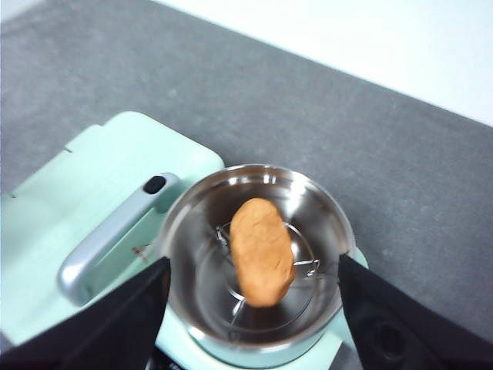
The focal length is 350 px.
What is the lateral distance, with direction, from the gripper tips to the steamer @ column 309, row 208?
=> 4.8 cm to the right
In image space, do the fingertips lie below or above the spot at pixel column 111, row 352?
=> above
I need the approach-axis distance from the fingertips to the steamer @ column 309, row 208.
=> 16.4 cm
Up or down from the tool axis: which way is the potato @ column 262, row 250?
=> down
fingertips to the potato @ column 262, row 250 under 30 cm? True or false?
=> true
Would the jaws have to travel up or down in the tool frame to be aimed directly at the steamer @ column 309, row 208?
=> down
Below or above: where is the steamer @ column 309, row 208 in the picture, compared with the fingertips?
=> above
